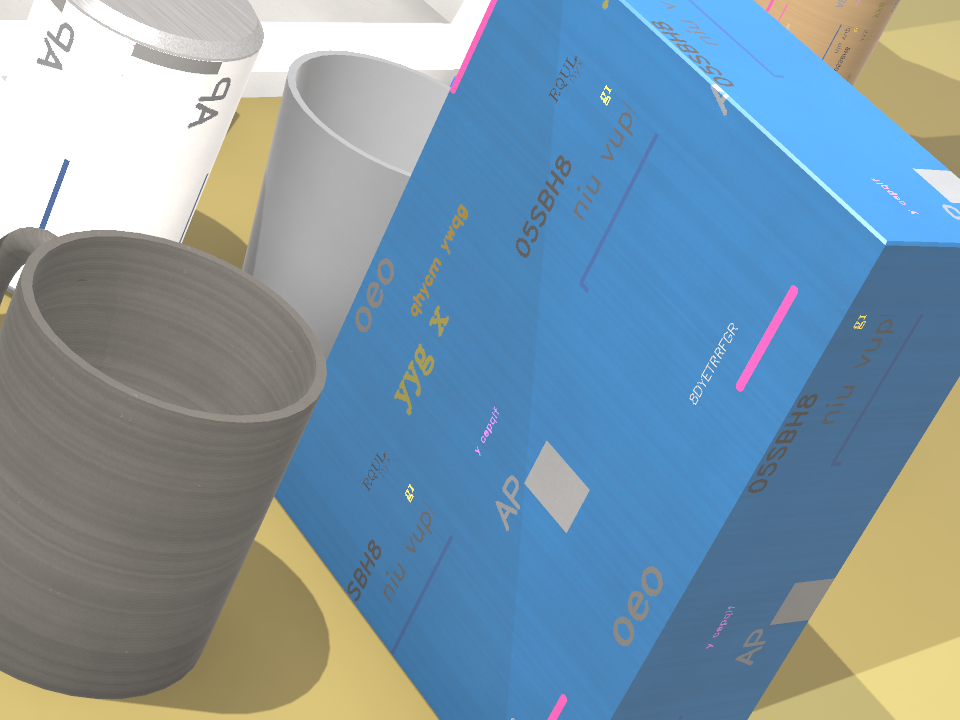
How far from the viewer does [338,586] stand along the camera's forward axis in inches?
28.53

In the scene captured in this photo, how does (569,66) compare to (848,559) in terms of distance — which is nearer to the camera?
(569,66)

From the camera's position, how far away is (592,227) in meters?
0.638

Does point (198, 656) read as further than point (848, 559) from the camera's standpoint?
No

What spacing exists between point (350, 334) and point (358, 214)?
84 millimetres

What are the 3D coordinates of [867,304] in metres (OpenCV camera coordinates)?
(0.095, -0.014, 0.574)

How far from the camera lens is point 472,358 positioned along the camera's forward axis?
0.676 metres

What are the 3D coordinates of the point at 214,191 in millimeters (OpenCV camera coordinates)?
(-103, -65, 905)

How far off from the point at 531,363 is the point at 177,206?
176 millimetres

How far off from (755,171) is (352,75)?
285 millimetres

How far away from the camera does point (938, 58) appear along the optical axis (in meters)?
1.427

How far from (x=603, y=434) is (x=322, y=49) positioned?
1.422ft

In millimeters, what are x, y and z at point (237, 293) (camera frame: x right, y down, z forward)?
(-68, -19, 659)

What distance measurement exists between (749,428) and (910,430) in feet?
0.181

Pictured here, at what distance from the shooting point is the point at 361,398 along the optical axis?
28.15 inches

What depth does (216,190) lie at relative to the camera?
0.906 metres

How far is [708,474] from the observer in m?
0.606

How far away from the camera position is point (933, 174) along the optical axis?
2.014 feet

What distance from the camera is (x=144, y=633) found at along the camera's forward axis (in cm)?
62.8

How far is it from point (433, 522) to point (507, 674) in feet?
0.172
